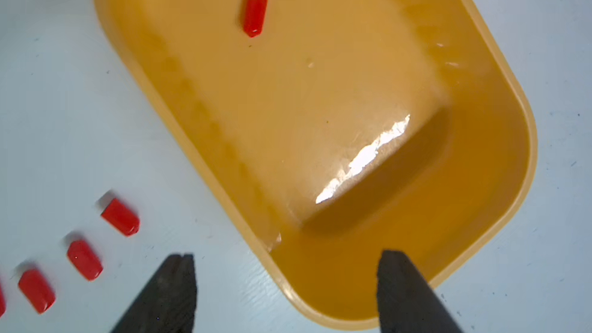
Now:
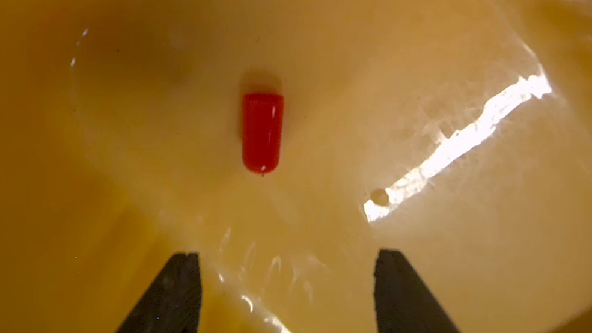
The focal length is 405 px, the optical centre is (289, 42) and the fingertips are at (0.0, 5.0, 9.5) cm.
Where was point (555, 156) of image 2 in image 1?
[389, 39]
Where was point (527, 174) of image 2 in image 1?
[378, 50]
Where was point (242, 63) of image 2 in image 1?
out of view
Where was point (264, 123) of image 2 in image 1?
[257, 10]
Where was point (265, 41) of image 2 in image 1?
out of view
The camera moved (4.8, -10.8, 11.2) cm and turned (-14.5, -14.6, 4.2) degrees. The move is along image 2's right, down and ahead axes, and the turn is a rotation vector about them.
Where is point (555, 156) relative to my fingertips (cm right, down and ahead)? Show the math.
In image 1: (389, 39)
Lens distortion: small
Corrected for the turn = (389, 39) rotated by (14.5, 14.6, -4.2) degrees = (511, -85)
Shift in y = -85 - 156 = -241 px
Pixels from centre = -85 - 42 = -127 px
Depth = (focal length × move down - pixels from centre × move ahead) / shift = (405 × (-10.8) - (-127) × 11.2) / (-241) = (-4374 - (-1422.4)) / (-241) = -2951.6 / (-241) = 12.2 cm
Right of the camera ≈ 8.0 cm
Down from the camera ≈ 3.2 cm
From the fingertips = (right, down, depth) - fingertips = (8.0, 3.2, 12.2) - (0.0, 5.0, 9.5) = (8.0, -1.8, 2.7) cm
Would closing now pinch that exact spot? no
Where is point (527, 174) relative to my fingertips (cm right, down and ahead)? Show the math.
In image 1: (378, 50)
Lens distortion: small
Corrected for the turn = (378, 50) rotated by (14.5, 14.6, -4.2) degrees = (497, -71)
Shift in y = -71 - 174 = -245 px
Pixels from centre = -71 - 42 = -113 px
Depth = (focal length × move down - pixels from centre × move ahead) / shift = (405 × (-10.8) - (-113) × 11.2) / (-245) = (-4374 - (-1265.6)) / (-245) = -3108.4 / (-245) = 12.7 cm
Right of the camera ≈ 7.5 cm
Down from the camera ≈ 3.9 cm
From the fingertips = (right, down, depth) - fingertips = (7.5, 3.9, 12.7) - (0.0, 5.0, 9.5) = (7.5, -1.1, 3.2) cm
Would closing now pinch that exact spot? no
